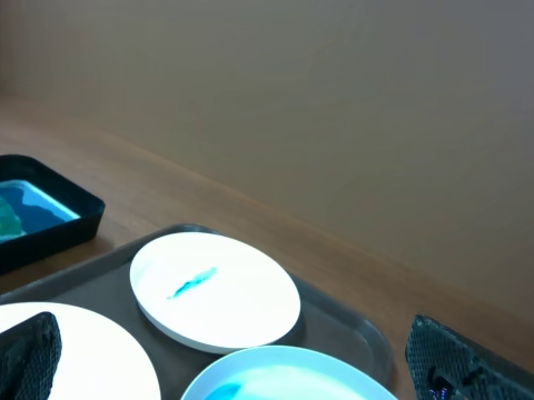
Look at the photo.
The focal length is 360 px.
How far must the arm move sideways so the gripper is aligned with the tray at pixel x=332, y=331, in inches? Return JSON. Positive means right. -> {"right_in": 4}
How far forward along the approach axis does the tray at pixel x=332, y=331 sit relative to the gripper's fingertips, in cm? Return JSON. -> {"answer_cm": 23}
